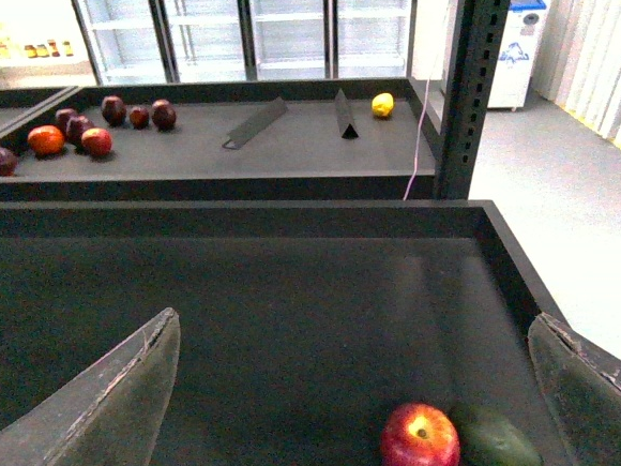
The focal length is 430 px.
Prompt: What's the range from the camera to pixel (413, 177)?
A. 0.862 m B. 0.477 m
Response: A

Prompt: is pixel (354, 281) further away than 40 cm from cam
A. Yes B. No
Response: A

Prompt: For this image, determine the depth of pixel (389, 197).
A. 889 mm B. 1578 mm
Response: A

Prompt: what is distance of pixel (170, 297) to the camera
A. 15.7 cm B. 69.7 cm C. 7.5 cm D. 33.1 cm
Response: B

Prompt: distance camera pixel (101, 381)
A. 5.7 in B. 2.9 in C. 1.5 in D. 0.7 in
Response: B

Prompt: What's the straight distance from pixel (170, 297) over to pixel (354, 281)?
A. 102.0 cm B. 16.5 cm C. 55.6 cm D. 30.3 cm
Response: D

